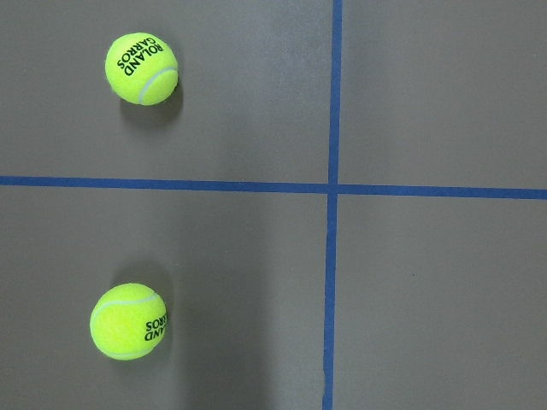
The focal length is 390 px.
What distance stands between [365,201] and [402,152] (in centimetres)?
6.3

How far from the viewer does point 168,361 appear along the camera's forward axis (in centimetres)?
40.2

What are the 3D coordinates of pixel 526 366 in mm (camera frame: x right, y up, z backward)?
(247, -159, -382)

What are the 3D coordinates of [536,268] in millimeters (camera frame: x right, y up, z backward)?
(260, -65, -389)

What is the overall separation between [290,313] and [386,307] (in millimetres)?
97

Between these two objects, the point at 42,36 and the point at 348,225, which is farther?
the point at 42,36

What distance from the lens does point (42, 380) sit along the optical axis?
40.8 cm

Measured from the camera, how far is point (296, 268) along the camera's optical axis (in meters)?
0.402

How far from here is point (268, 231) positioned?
0.407 meters

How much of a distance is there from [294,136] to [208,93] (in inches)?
4.10

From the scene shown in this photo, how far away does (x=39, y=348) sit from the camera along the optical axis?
411 mm

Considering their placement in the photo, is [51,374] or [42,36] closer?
[51,374]

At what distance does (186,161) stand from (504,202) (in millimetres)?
328

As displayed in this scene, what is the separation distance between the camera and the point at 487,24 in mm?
413

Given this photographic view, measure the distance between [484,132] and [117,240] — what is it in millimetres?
396

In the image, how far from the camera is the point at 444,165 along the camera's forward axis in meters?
0.403

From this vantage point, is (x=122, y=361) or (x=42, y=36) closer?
(x=122, y=361)

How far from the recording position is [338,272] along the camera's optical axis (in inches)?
15.74

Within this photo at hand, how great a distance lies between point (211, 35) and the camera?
430 millimetres

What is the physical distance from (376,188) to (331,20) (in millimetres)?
187

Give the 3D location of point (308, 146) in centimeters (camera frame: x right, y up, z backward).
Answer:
(3.6, 6.0, -41.2)
